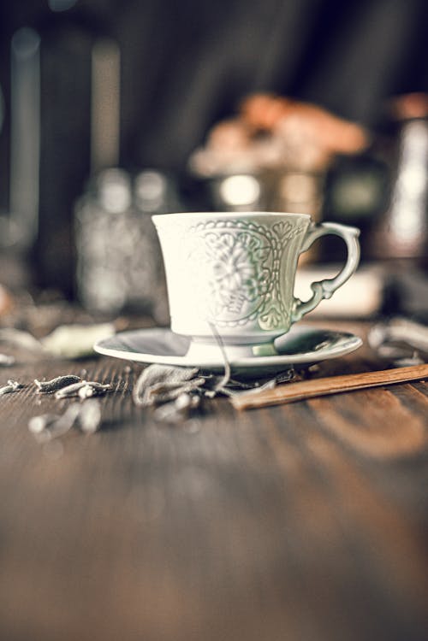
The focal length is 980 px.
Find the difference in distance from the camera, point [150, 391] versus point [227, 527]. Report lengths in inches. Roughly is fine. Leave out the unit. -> 5
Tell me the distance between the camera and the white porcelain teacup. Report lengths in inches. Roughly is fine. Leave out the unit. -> 20
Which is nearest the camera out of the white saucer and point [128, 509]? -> point [128, 509]
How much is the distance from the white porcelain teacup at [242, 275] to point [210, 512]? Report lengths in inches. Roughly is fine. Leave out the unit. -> 7
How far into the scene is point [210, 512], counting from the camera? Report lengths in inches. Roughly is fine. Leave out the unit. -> 14
